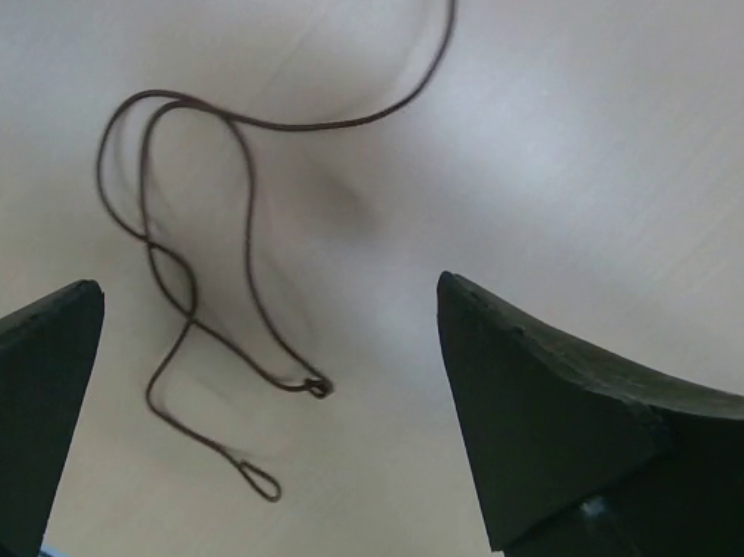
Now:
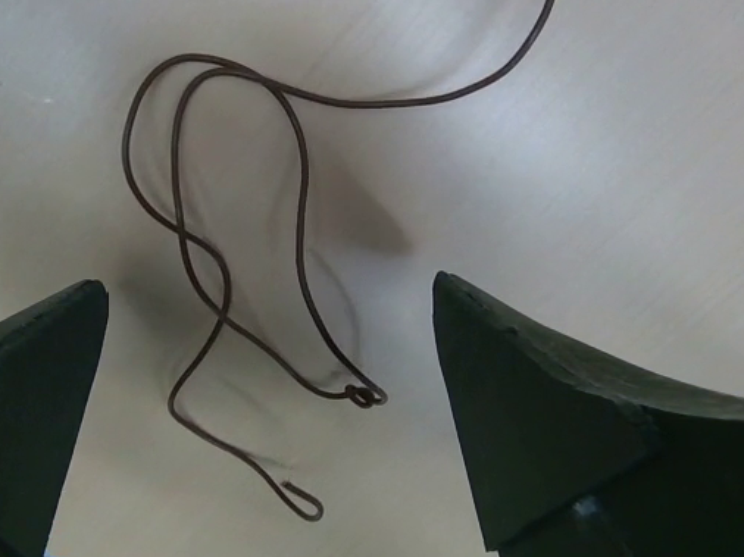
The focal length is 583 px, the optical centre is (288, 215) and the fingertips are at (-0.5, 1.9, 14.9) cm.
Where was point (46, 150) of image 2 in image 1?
[34, 174]
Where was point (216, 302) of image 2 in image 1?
[184, 305]
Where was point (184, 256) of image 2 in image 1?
[152, 265]
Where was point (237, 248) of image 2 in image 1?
[203, 255]
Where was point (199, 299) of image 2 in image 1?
[168, 302]
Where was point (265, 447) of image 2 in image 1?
[237, 439]
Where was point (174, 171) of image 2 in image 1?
[141, 189]
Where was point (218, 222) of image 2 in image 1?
[184, 233]
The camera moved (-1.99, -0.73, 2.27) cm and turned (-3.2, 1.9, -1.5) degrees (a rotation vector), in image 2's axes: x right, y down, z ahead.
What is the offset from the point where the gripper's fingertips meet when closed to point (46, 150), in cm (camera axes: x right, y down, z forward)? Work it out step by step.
Match in image 1: (34, 174)
Lens distortion: small
Without the rotation = (34, 174) rotated by (3.2, -1.9, 1.5) degrees = (11, 133)
Parallax in x = 11 - 46 = -35 px
Pixels from centre = 11 - 288 = -277 px
Depth = (focal length * move right - pixels from centre * move ahead) / parallax = (583 * (-1.99) - (-277) * 2.27) / (-35) = (-1160.17 - (-628.79)) / (-35) = -531.38 / (-35) = 15.2 cm
Right of the camera = (x - centre x) * depth / focal length = (46 - 288) * 15.2 / 583 = -6.3 cm
Down from the camera = (y - centre y) * depth / focal length = (150 - 215) * 15.2 / 583 = -1.7 cm
Offset = (right, down, depth) - fingertips = (-6.3, -1.7, 15.2) - (-0.5, 1.9, 14.9) = (-5.8, -3.6, 0.3) cm
Between the fingers? no
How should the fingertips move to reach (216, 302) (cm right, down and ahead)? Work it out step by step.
Match in image 1: (184, 305)
Lens distortion: small
Without the rotation = (184, 305) rotated by (3.2, -1.9, 1.5) degrees = (163, 269)
Parallax in x = 163 - 216 = -53 px
Pixels from centre = 163 - 288 = -125 px
Depth = (focal length * move right - pixels from centre * move ahead) / parallax = (583 * (-1.99) - (-125) * 2.27) / (-53) = (-1160.17 - (-283.75)) / (-53) = -876.42 / (-53) = 16.5 cm
Right of the camera = (x - centre x) * depth / focal length = (216 - 288) * 16.5 / 583 = -2.0 cm
Down from the camera = (y - centre y) * depth / focal length = (302 - 215) * 16.5 / 583 = 2.5 cm
Offset = (right, down, depth) - fingertips = (-2.0, 2.5, 16.5) - (-0.5, 1.9, 14.9) = (-1.5, 0.6, 1.6) cm
Between the fingers? maybe
